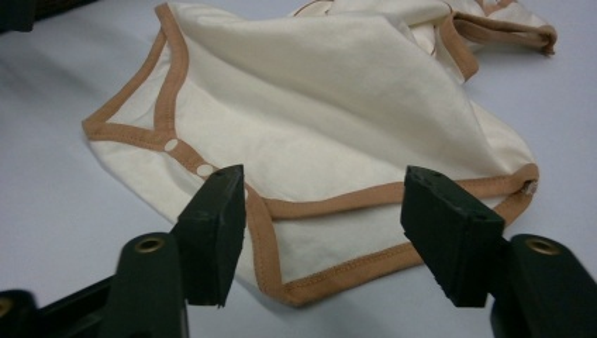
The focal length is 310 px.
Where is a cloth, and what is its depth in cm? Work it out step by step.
Position in the image: (316, 96)
Edges: (95, 152), (530, 152)
Size in the image = 530 - 95 = 435 px
Real size ~ 25.1 cm
Distance = focal length * real size / size in the image = 310 * 25.1 / 435 = 17.9 cm
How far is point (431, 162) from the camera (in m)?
0.17
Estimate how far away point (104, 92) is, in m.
0.22
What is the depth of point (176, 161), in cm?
17.7
